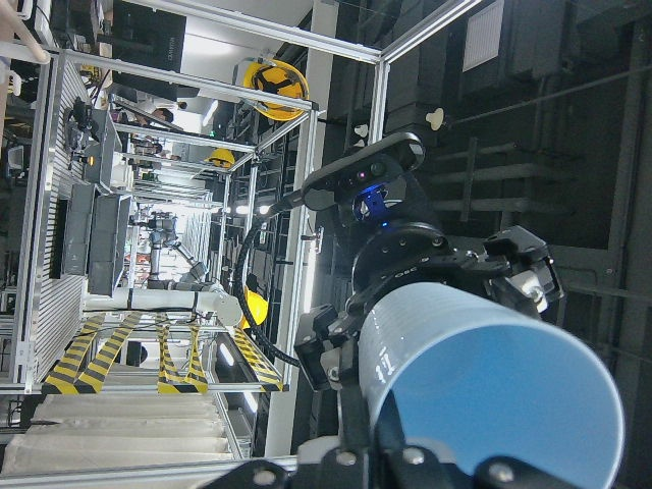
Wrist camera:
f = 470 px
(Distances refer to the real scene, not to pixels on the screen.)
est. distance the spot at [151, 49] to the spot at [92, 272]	102 cm
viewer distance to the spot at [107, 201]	182 cm
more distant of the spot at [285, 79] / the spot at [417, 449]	the spot at [285, 79]
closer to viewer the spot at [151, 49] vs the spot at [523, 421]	the spot at [523, 421]
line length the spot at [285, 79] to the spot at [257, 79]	13 cm
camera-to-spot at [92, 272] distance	179 cm
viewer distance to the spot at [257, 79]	186 cm
